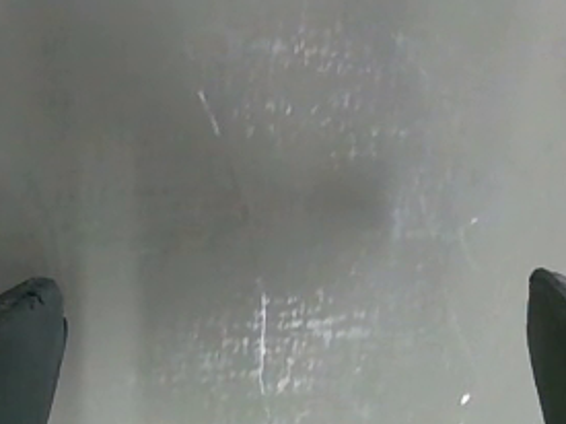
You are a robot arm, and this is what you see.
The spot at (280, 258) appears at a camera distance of 16.8 cm.
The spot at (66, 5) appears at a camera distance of 13.9 cm.
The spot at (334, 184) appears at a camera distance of 16.7 cm.
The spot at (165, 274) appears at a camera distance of 15.9 cm.
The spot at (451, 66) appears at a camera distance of 17.0 cm.
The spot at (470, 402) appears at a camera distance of 19.7 cm.
